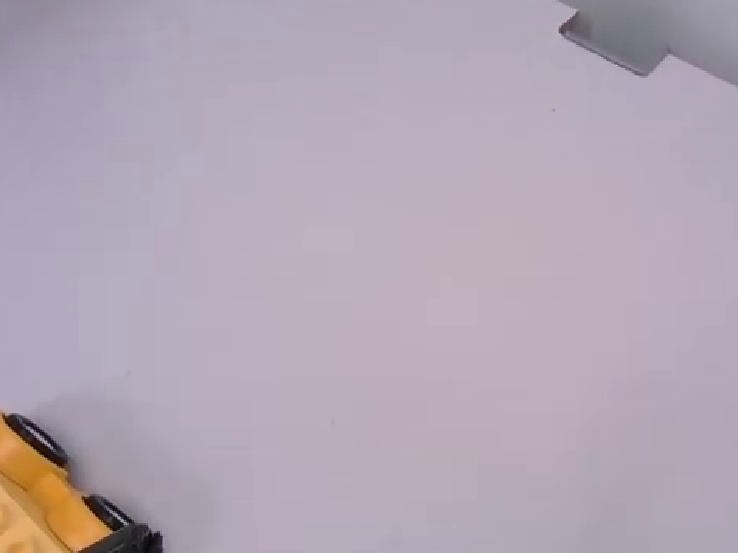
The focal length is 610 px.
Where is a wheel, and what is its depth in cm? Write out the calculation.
Pixel: (19, 423)
Opposite edges: (8, 414), (68, 464)
Size in pixels = sqrt((68 - 8)**2 + (464 - 414)**2) = 78 px
Physical size ~ 2.8 cm
Distance = focal length * physical size / size in pixels = 610 * 2.8 / 78 = 21.9 cm
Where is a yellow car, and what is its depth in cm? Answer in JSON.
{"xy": [22, 519], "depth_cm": 19.3}
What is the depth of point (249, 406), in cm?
24.8
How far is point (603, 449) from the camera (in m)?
0.246
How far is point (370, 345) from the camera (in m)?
0.265
